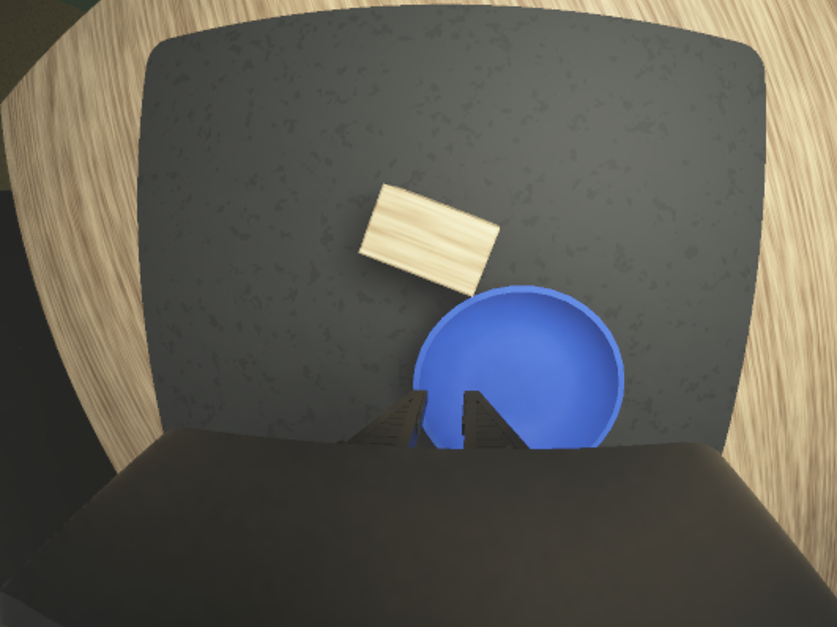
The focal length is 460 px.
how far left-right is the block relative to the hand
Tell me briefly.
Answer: Roughly 1.0 cm left.
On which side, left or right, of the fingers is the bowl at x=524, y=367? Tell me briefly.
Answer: Right, judging by the image.
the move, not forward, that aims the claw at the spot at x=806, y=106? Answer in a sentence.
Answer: Slide 20.5 cm right and 12.9 cm up.
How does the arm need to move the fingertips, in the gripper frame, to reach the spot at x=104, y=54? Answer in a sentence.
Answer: It needs 24.2 cm left, 18.0 cm up and 10.5 cm forward.
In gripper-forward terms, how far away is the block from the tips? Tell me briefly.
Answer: 5.7 cm along the approach axis.
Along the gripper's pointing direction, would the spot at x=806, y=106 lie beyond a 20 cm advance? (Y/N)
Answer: N
